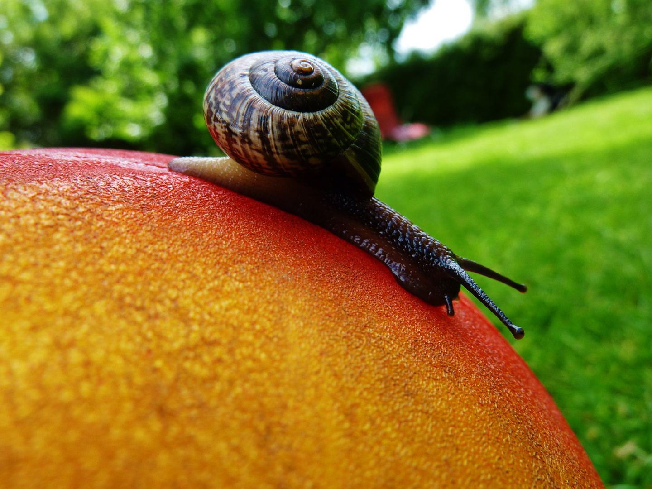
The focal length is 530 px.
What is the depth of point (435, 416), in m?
0.047
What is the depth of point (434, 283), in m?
0.062
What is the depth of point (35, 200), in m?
0.047
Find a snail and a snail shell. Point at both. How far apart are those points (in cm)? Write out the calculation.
Snail: at (322, 168), depth ≈ 6.2 cm
Snail shell: at (293, 118), depth ≈ 5.7 cm
Gap in the image plane ≈ 0.6 cm
Depth gap = 6.2 − 5.7 = 0.5 cm
Distance = √(gap in the image plane² + depth gap²) = √(0.6² + 0.5²) = 0.8 cm
